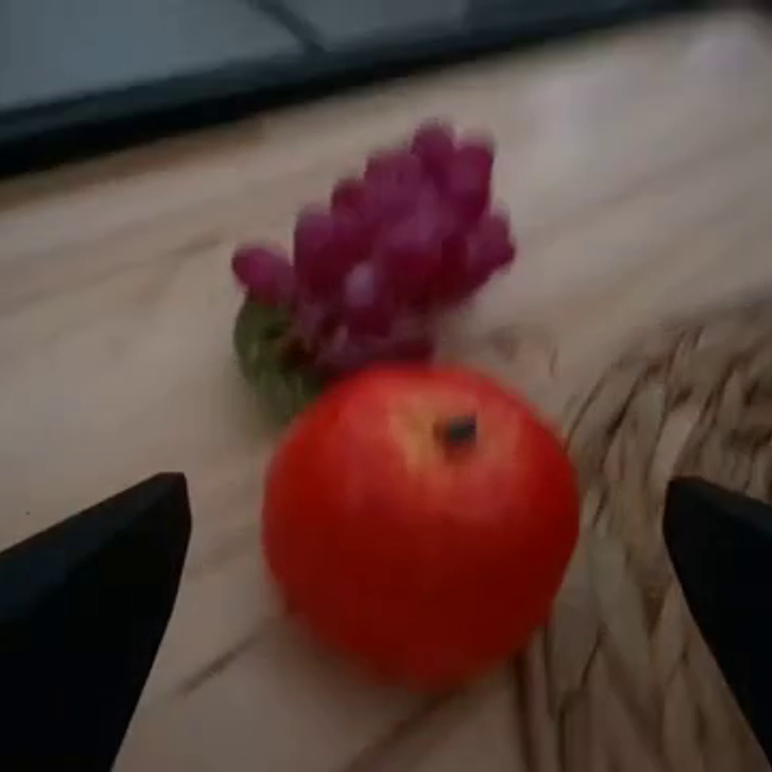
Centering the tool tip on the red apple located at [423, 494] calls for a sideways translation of 0.001 m to the left.
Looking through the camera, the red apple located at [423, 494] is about 0.141 m away.
